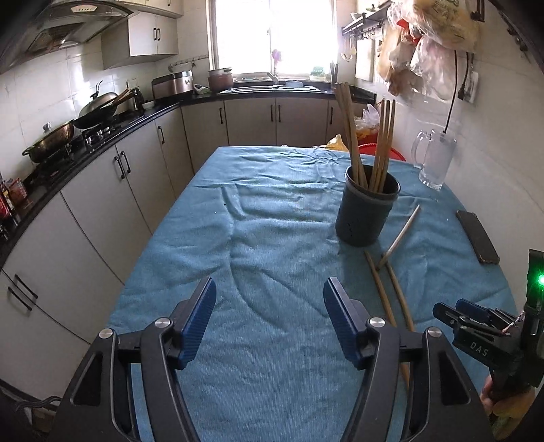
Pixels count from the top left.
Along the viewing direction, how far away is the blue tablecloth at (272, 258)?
290 mm
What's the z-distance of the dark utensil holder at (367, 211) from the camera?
255 mm
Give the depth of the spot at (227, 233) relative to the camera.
326 mm
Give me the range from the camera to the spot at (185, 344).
69 mm
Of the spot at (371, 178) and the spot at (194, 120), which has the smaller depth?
The spot at (371, 178)
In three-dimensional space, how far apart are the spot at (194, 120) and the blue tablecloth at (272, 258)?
1508 mm
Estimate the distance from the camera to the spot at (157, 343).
61 mm
